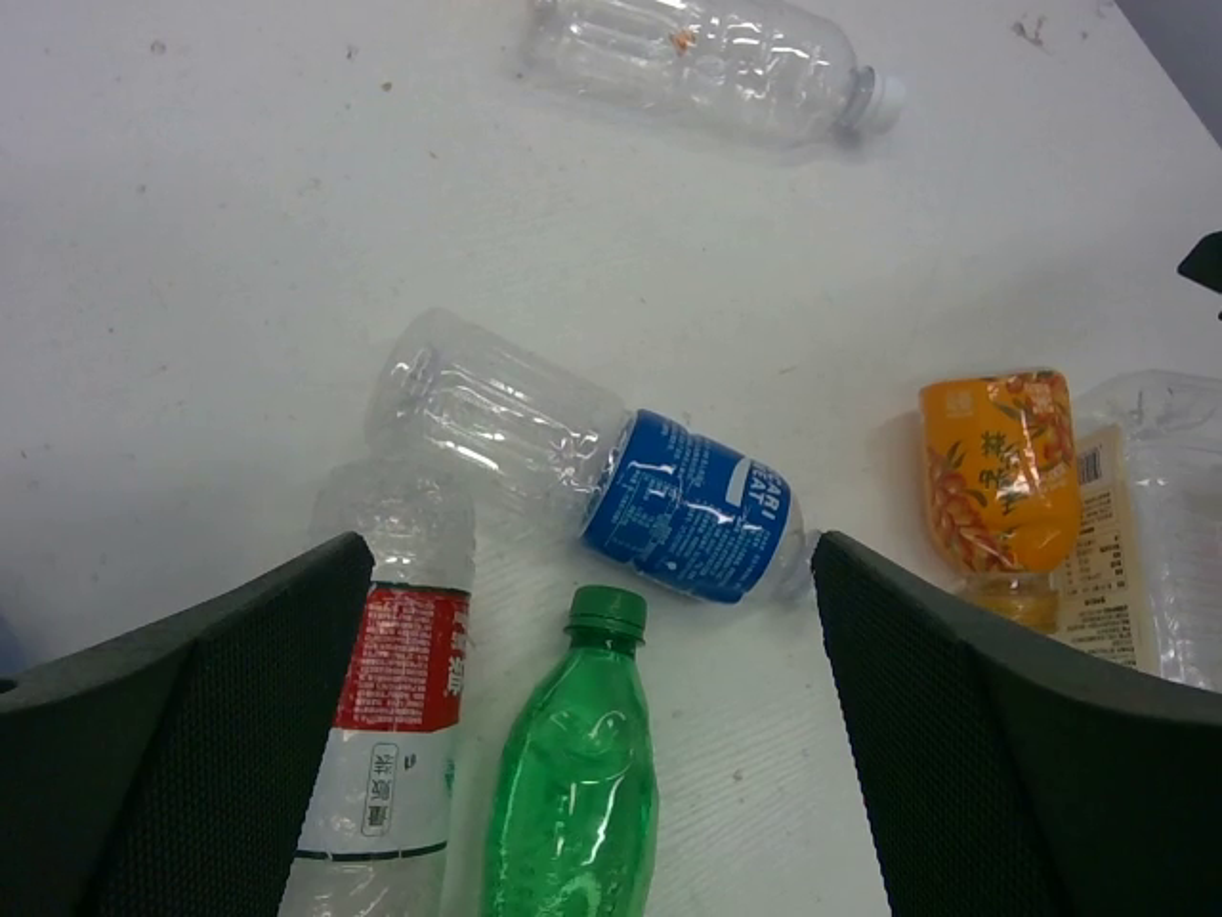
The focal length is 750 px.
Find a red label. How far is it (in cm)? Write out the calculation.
Location: (409, 654)
Edge pixels: (395, 730), (412, 586)
Size in the image = √((412 − 395)² + (730 − 586)²) = 145 px
Physical size ≈ 4.5 cm
Distance from the camera = focal length × physical size ÷ size in the image = 750 × 4.5 ÷ 145 = 23.3 cm
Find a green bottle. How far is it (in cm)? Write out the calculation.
Location: (575, 820)
Edge pixels: (507, 748), (651, 759)
Size in the image = √((651 − 507)² + (759 − 748)²) = 144 px
Physical size ≈ 5.2 cm
Distance from the camera = focal length × physical size ÷ size in the image = 750 × 5.2 ÷ 144 = 27.1 cm
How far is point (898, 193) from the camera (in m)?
0.435
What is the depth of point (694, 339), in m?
0.374
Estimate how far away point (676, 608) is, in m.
0.328
